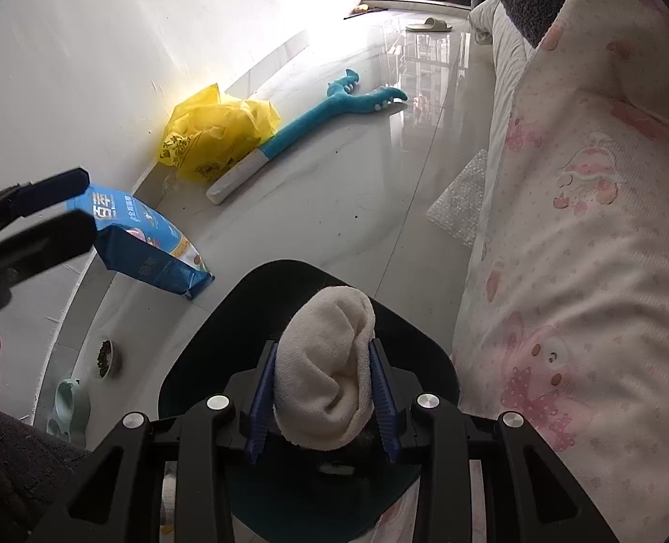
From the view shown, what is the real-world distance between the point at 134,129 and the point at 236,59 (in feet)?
1.528

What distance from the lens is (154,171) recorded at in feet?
2.297

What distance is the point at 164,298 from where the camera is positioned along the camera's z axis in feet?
2.020

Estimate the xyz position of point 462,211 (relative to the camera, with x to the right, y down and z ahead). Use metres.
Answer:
(0.277, -0.129, 0.574)

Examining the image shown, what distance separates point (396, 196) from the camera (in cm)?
62.2

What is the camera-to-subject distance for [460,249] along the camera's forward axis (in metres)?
0.539

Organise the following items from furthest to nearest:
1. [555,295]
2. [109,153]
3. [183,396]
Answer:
[109,153]
[183,396]
[555,295]

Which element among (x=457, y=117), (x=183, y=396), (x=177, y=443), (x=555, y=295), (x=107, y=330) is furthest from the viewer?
(x=457, y=117)

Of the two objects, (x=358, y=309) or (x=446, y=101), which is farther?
(x=446, y=101)

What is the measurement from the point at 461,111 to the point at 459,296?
23.27 inches

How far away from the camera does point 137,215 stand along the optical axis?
46.2 centimetres

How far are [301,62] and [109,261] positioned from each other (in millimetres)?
1109

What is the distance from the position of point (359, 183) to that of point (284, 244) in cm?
22.5

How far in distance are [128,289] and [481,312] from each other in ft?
2.651

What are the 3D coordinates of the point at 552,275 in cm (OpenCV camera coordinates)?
(10.9, 0.2, 11.6)

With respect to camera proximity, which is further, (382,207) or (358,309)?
(382,207)

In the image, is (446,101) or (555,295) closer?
(555,295)

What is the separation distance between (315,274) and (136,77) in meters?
0.787

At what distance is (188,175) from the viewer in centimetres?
68.7

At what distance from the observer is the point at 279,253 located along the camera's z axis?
2.004 feet

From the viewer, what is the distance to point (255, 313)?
0.931ft

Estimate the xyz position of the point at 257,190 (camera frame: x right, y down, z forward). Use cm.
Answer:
(-19.5, -20.5, 70.1)

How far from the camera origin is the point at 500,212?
20.5 centimetres
